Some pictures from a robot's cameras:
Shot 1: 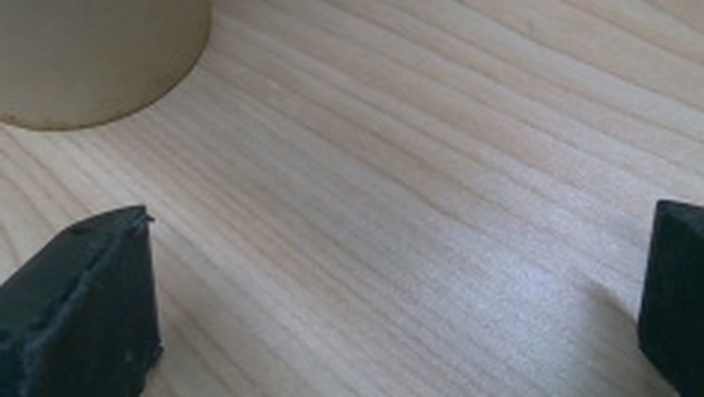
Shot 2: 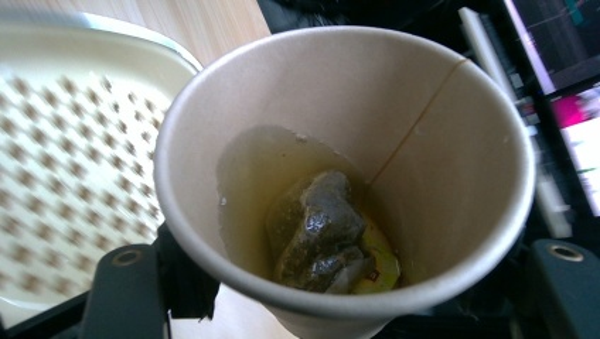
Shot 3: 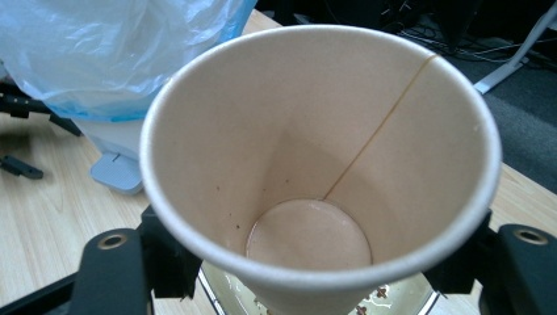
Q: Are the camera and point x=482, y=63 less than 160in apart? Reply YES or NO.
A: YES
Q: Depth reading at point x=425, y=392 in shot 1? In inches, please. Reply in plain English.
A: Roughly 3.9in from the viewpoint.
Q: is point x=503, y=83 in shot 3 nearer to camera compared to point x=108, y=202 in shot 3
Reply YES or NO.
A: NO
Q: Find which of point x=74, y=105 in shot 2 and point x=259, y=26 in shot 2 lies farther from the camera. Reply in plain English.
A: Point x=259, y=26 in shot 2 is more distant.
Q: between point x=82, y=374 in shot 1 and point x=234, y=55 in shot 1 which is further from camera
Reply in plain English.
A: Point x=234, y=55 in shot 1, it's more distant.
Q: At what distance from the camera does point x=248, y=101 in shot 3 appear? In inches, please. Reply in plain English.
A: It's about 3.8in away.
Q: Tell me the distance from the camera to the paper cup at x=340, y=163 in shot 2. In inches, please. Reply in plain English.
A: Maybe 5.1in.
